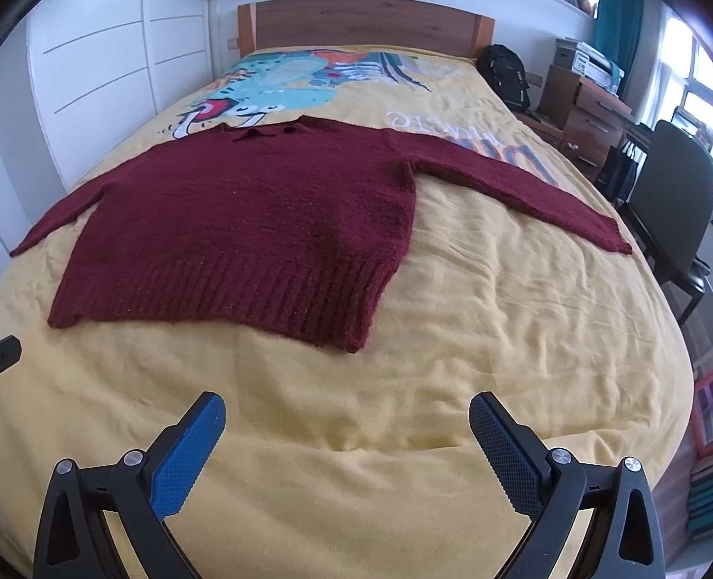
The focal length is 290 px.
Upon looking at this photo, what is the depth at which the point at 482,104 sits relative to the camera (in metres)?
0.922

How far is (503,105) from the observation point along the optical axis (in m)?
1.025

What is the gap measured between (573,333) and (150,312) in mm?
435

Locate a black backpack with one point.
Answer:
(505,76)

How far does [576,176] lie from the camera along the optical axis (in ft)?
1.773

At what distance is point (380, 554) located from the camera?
11.8cm

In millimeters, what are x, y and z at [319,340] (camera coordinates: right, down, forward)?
(-29, 40, 225)

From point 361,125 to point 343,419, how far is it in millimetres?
490

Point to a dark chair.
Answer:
[664, 203]

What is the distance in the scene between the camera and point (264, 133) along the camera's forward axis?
1.520 feet

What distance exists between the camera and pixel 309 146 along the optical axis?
0.426m

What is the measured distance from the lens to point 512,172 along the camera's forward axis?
0.428m

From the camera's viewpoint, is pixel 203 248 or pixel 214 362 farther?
pixel 203 248

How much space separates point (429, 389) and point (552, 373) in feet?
0.419

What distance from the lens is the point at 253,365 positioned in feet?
0.701

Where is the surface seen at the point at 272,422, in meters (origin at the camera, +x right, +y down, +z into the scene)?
(-0.061, 0.095, 0.189)

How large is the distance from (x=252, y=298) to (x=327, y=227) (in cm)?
10.7

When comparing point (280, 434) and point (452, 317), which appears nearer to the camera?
point (280, 434)

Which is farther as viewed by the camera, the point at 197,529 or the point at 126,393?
the point at 126,393
